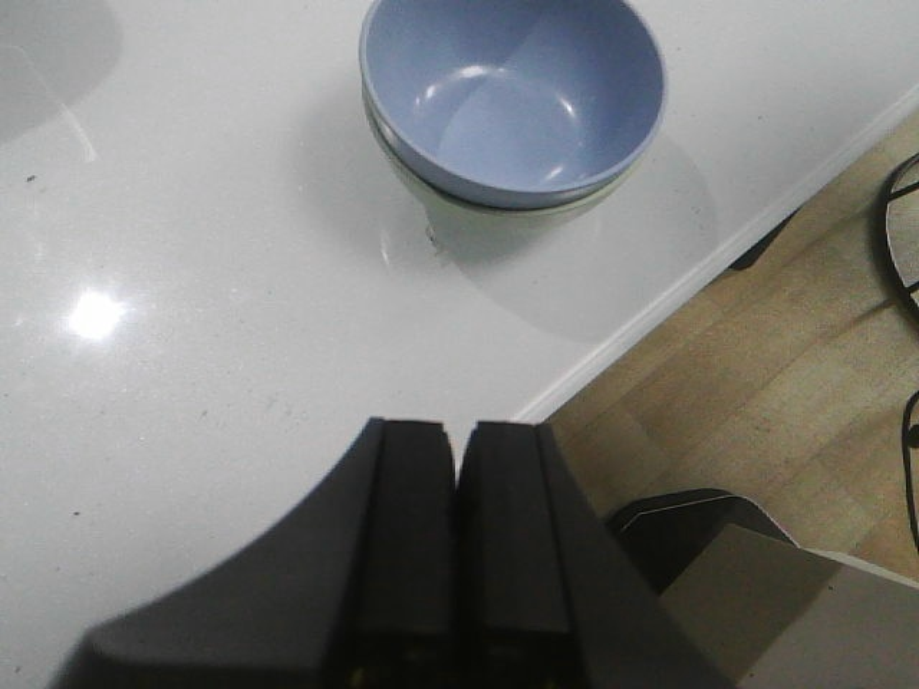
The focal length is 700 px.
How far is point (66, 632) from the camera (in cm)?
27.8
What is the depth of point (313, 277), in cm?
34.0
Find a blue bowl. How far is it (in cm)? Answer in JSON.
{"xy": [514, 104], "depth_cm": 36.4}
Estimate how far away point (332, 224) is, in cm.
35.1
